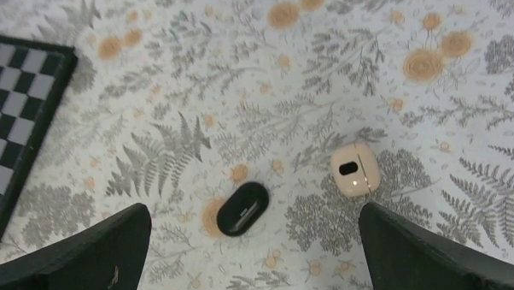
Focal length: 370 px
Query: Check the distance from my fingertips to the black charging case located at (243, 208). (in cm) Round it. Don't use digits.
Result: Twenty-five centimetres.
